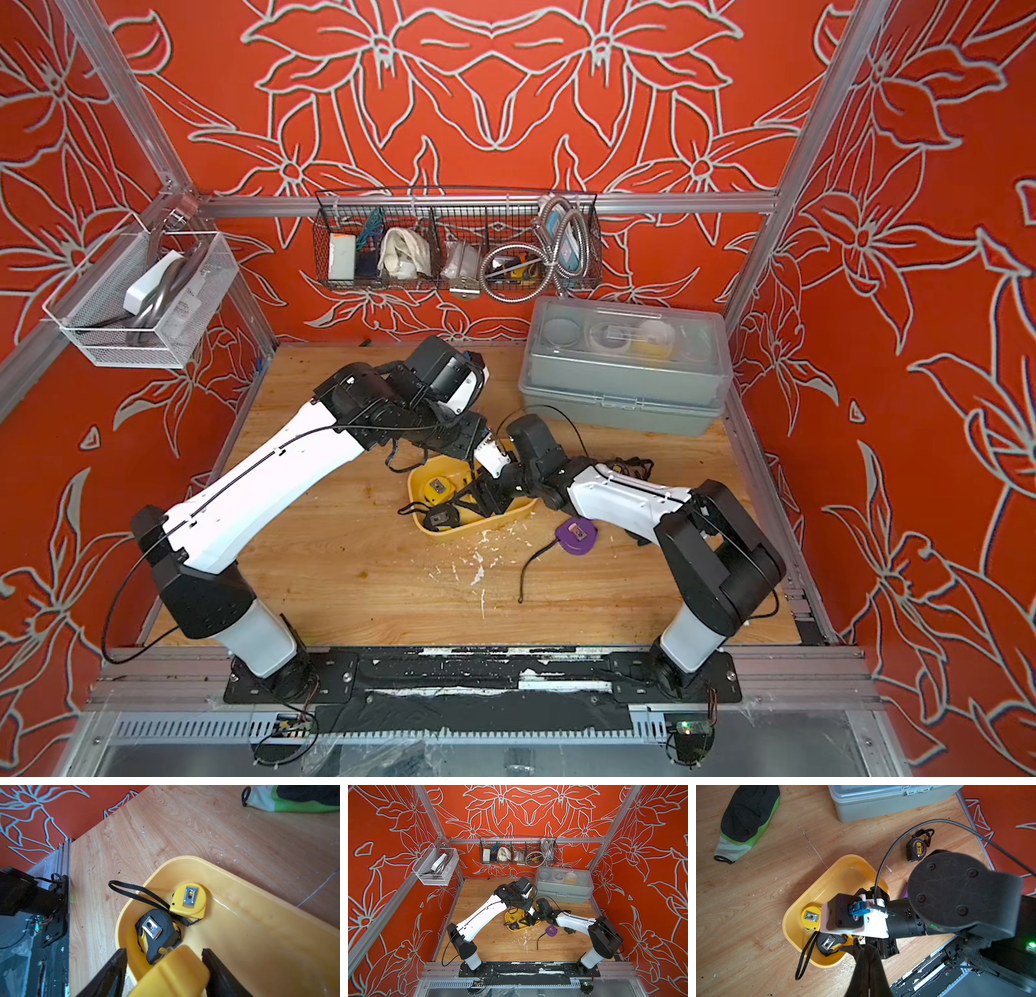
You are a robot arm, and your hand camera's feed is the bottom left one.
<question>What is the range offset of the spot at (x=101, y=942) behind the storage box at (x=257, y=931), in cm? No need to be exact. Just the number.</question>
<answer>8</answer>
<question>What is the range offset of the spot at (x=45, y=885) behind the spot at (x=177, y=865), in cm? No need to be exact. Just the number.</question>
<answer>19</answer>
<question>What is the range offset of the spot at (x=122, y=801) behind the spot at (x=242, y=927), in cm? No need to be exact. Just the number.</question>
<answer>32</answer>
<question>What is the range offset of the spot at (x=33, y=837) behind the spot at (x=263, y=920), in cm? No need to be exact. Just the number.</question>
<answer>30</answer>
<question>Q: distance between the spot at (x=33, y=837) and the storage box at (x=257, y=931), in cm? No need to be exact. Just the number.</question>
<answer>75</answer>
